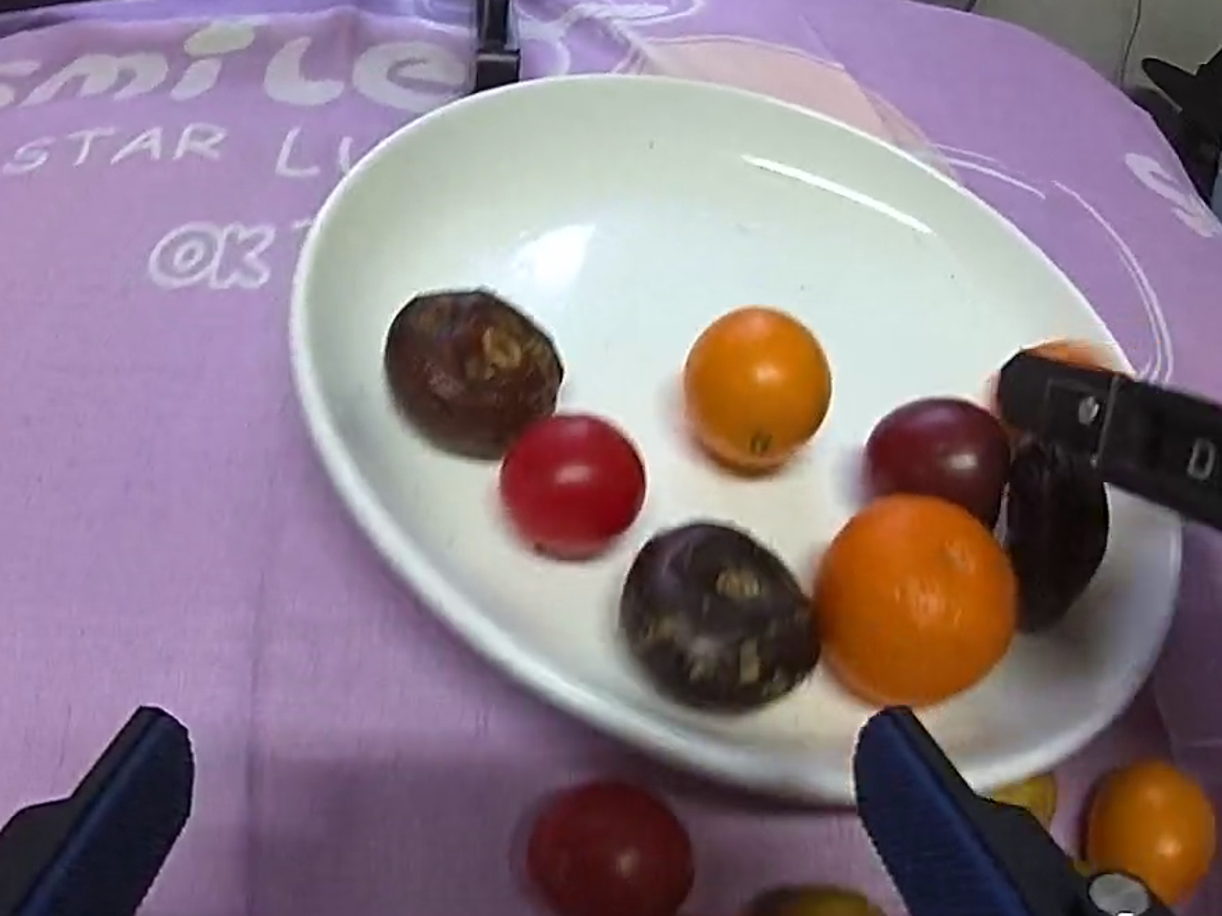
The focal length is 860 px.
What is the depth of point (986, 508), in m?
0.182
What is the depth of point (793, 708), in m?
0.171
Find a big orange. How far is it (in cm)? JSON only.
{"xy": [916, 602], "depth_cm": 15.6}
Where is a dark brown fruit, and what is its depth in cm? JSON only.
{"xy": [476, 370], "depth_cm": 19.1}
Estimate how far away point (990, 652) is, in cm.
15.8
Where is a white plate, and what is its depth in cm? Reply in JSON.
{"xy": [622, 213], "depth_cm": 27.1}
